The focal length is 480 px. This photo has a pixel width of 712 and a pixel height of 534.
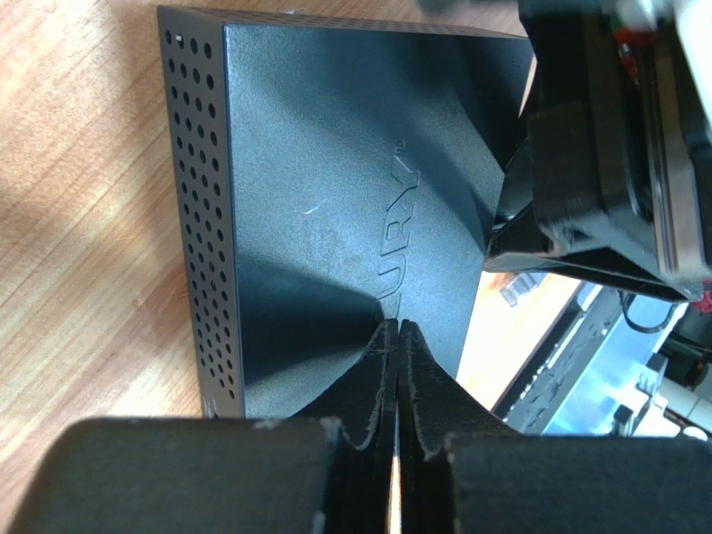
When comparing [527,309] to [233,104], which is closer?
[233,104]

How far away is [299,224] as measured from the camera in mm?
108

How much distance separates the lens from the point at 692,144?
3.35 inches

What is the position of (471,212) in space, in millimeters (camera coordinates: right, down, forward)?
(38, -18, 155)

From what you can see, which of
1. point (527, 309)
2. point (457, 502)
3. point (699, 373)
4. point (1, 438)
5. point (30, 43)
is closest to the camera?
point (457, 502)

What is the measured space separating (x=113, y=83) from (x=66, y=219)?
0.03 m

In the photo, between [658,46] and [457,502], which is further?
[658,46]

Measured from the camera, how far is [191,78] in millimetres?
91

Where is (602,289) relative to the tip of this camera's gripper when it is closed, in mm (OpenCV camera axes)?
(197, -1, 243)

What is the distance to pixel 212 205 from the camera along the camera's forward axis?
10.0 centimetres

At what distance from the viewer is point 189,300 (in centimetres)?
12.6

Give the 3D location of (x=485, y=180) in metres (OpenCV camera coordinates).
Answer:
(0.042, -0.028, 0.152)

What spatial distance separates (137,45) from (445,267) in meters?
0.10

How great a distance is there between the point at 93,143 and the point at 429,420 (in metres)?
0.08

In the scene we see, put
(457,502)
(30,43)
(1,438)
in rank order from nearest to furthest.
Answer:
1. (457,502)
2. (30,43)
3. (1,438)

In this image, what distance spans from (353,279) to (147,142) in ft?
0.19

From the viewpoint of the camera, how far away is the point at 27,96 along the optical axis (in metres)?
0.09

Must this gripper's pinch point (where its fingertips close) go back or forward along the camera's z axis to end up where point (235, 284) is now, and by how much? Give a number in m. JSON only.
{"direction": "back", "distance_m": 0.045}

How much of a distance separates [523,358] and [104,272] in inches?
11.52

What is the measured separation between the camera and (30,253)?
99mm

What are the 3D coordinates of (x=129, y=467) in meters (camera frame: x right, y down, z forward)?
(-0.015, 0.013, 0.033)

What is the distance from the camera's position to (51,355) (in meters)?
0.11

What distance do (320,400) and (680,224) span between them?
7.5 centimetres

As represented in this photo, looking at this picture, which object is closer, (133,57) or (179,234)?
(133,57)

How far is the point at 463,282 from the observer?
170mm

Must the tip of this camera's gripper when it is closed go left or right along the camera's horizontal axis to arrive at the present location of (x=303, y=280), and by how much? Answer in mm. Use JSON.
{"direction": "left", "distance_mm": 25}

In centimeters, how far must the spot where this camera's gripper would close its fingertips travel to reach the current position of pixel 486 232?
5.0
